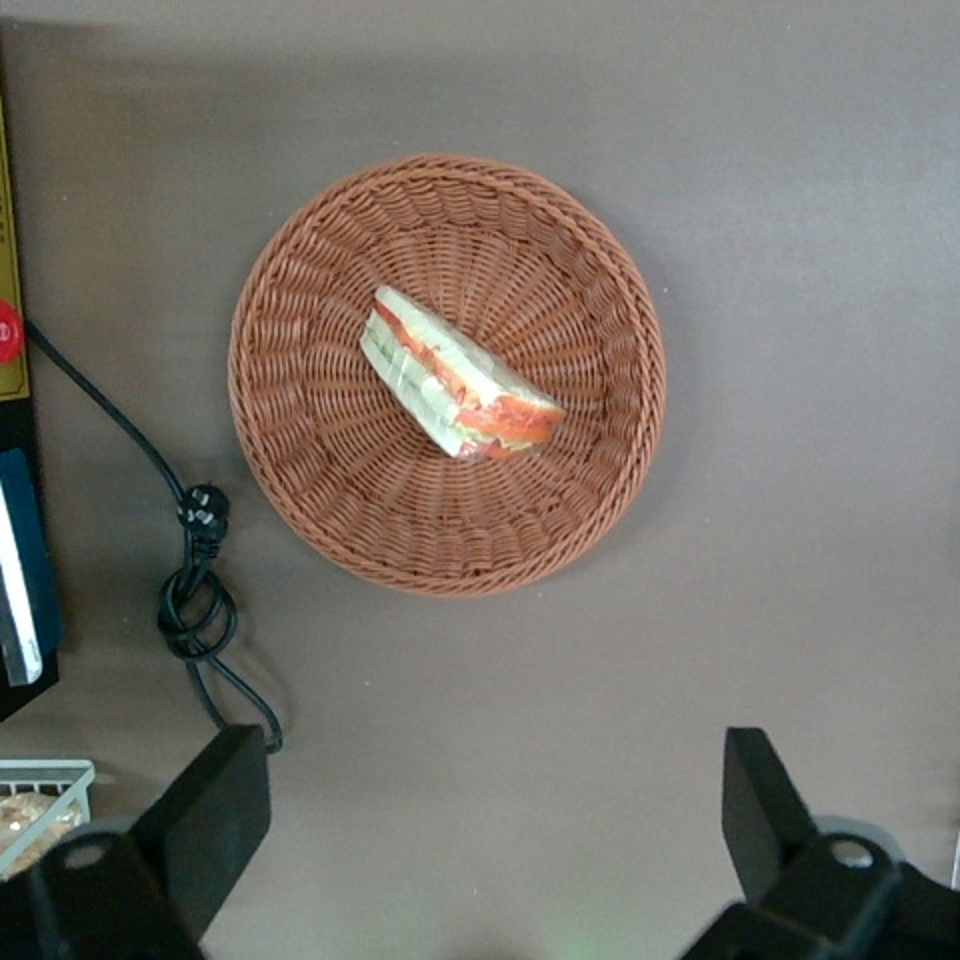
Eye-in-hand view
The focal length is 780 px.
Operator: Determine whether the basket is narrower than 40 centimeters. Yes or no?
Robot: Yes.
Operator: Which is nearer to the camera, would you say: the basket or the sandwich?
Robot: The sandwich.
